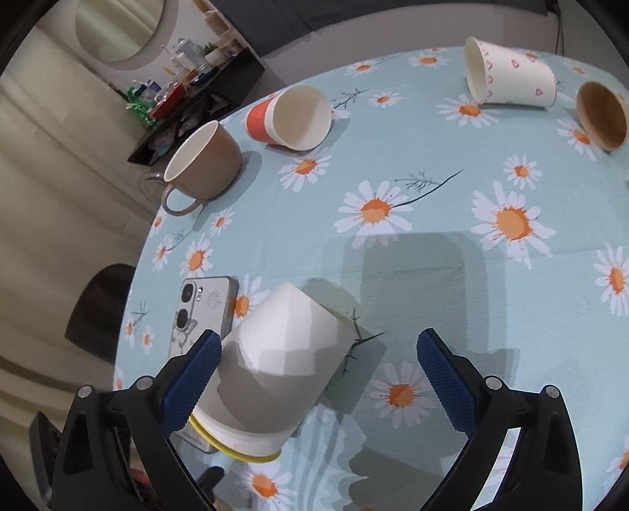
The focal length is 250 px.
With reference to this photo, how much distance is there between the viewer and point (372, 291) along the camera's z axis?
0.510ft

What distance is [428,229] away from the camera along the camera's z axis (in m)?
0.154

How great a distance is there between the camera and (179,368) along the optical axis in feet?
0.245

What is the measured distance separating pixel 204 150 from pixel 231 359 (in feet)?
0.730

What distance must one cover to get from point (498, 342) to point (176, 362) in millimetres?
161

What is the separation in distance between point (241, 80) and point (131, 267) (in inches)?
27.27

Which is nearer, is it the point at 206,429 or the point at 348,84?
the point at 206,429

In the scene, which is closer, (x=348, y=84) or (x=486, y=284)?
(x=486, y=284)

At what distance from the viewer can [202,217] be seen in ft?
0.969

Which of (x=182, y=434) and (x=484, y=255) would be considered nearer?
(x=484, y=255)

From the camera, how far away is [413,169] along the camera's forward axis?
18.0 cm

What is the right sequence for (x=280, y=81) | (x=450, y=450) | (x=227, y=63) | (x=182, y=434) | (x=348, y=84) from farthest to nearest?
(x=280, y=81)
(x=227, y=63)
(x=348, y=84)
(x=182, y=434)
(x=450, y=450)

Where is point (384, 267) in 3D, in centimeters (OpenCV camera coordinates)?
(4.6, 0.8, 15.9)

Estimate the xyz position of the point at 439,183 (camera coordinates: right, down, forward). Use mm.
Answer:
(95, -55, 164)

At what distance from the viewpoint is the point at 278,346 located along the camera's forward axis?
4.46 inches

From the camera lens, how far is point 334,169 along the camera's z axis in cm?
21.9

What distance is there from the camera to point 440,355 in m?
0.084

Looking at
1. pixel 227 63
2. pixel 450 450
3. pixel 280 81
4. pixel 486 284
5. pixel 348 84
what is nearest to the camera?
pixel 450 450

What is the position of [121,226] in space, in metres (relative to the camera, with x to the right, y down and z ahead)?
(-0.845, -0.136, 0.829)

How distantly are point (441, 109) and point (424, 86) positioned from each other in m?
0.058

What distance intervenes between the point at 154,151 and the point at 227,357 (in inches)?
48.29

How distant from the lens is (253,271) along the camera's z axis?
211mm

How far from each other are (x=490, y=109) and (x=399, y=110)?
0.330 feet
